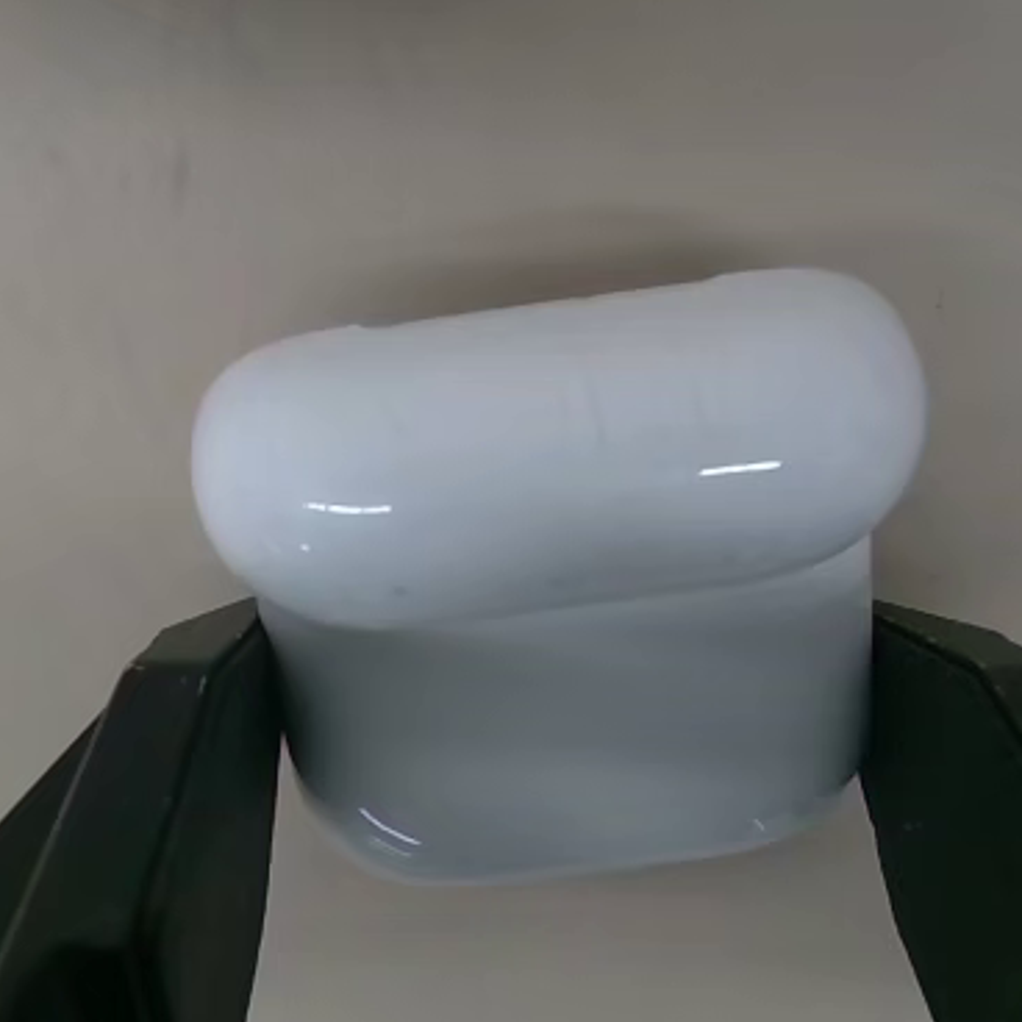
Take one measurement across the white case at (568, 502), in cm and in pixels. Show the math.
Real span ≈ 4.6 cm
Edges: (541, 306), (618, 867)
Span in the image = √((618 - 541)² + (867 - 306)²) = 566 px
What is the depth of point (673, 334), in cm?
7.5
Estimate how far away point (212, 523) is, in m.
0.077
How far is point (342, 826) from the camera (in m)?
0.093
